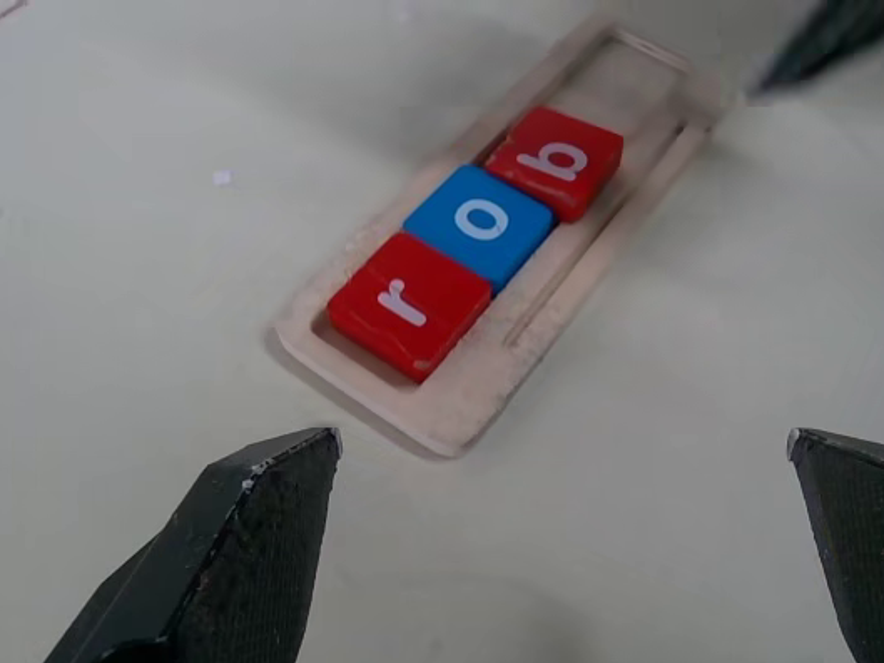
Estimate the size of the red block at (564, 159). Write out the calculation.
Actual size: about 3.2 cm
Opposite edges: (516, 127), (602, 185)
Size in the image = sqrt((602 - 516)^2 + (185 - 127)^2) = 104 px
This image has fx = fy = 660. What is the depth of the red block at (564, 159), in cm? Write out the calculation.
Depth = focal length * actual size / size in the image = 660 * 3.2 / 104 = 20.3 cm
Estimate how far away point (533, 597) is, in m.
0.14
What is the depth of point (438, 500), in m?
0.15
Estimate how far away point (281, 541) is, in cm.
7.7
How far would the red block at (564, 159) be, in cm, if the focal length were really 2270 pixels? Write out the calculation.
Depth = focal length * actual size / size in the image = 2270 * 3.2 / 104 = 69.8 cm
